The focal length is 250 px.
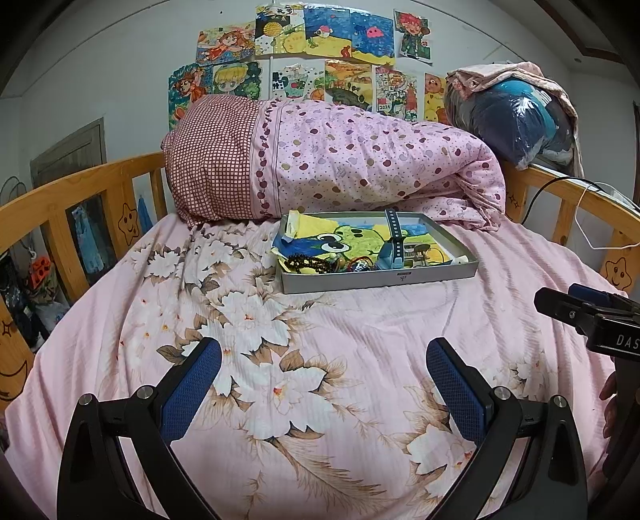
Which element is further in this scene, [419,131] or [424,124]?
[424,124]

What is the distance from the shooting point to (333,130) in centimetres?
53.3

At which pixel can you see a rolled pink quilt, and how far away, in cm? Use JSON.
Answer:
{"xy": [360, 168], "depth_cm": 50.5}

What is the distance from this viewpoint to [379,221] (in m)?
0.568

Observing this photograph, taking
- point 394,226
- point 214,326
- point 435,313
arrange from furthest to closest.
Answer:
point 394,226
point 435,313
point 214,326

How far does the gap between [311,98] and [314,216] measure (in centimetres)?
86.0

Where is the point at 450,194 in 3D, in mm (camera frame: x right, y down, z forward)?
(368, -214, 609)

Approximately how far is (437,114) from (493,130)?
813 mm

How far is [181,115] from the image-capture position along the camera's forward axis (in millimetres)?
907

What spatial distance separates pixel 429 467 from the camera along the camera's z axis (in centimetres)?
13.4

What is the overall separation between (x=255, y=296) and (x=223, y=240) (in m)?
0.228

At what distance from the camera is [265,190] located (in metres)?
0.513

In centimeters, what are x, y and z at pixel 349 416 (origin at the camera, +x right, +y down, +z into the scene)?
(2.4, 12.8, 18.5)

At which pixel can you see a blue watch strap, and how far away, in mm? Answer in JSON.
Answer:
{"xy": [394, 240], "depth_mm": 355}

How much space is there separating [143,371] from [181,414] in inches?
8.16

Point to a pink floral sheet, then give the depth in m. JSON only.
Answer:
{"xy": [280, 380], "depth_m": 0.216}

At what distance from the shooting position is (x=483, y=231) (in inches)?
21.54

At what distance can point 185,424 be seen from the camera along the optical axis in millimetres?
65

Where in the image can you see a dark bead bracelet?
(308, 263)

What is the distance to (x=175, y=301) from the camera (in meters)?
0.301

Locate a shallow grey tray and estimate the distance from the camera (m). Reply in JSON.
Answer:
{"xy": [380, 280], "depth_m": 0.357}

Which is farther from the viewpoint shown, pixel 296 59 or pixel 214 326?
pixel 296 59
